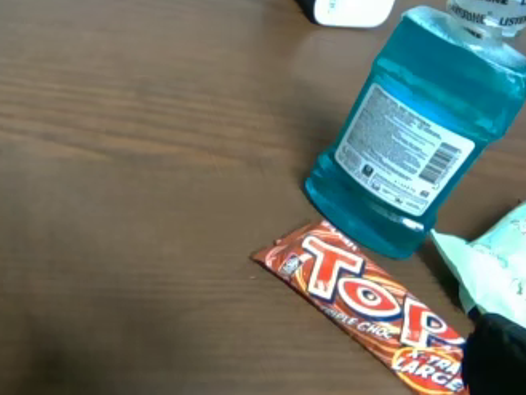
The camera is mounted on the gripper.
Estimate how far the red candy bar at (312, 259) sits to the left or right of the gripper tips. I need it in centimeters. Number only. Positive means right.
5.3

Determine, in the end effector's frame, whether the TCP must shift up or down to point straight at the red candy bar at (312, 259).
down

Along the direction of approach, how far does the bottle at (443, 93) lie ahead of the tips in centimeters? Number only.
16.0

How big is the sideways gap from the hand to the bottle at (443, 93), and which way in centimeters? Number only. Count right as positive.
10.9

